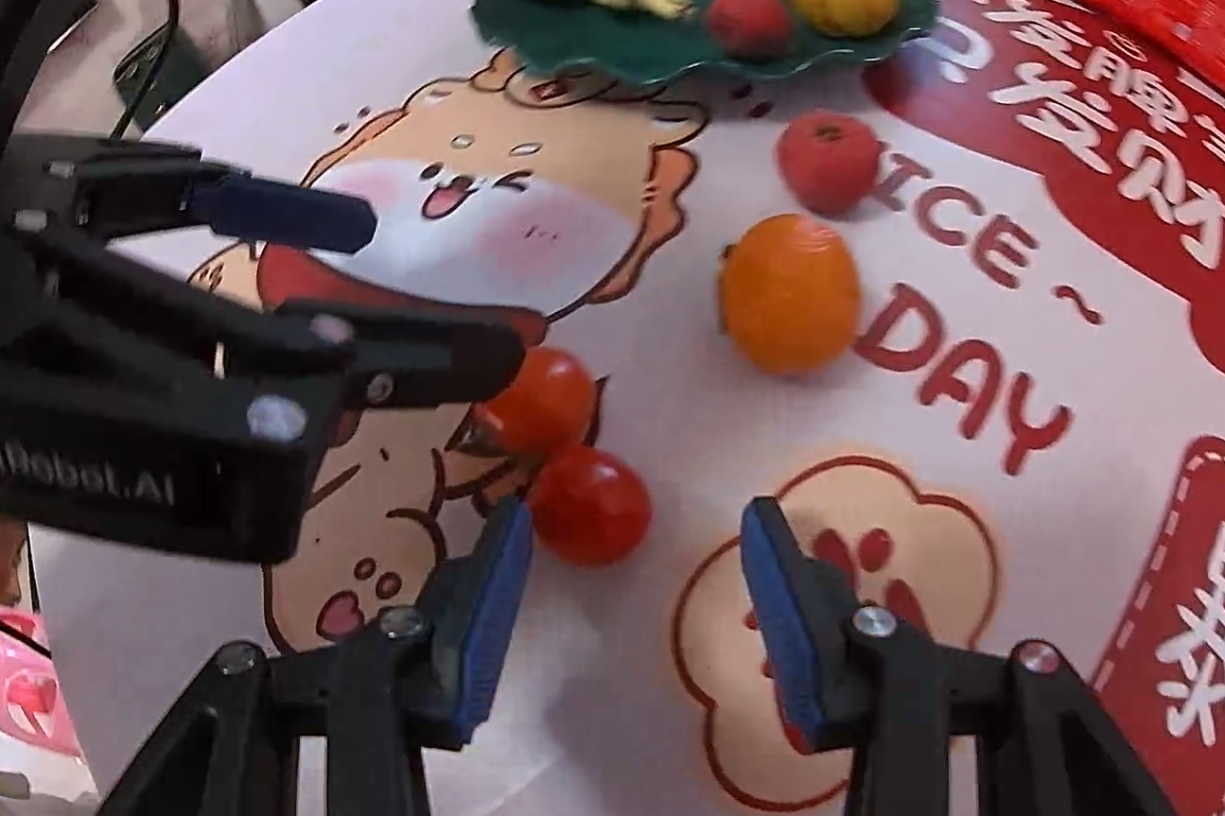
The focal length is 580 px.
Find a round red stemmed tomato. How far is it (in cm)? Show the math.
Pixel: (593, 510)
Endpoints: (543, 467), (635, 547)
Apparent span = sqrt((635 - 543)^2 + (547 - 467)^2) = 122 px
True span: about 2.8 cm
Depth = focal length * true span / apparent span = 580 * 2.8 / 122 = 13.3 cm
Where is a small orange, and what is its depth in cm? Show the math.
Pixel: (787, 284)
Endpoints: (779, 216), (801, 371)
Apparent span = sqrt((801 - 779)^2 + (371 - 216)^2) = 157 px
True span: about 3.9 cm
Depth = focal length * true span / apparent span = 580 * 3.9 / 157 = 14.4 cm
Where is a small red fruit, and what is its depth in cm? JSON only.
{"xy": [824, 151], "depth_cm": 16.3}
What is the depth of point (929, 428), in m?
0.143
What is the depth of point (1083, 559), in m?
0.117
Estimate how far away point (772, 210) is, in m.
0.186
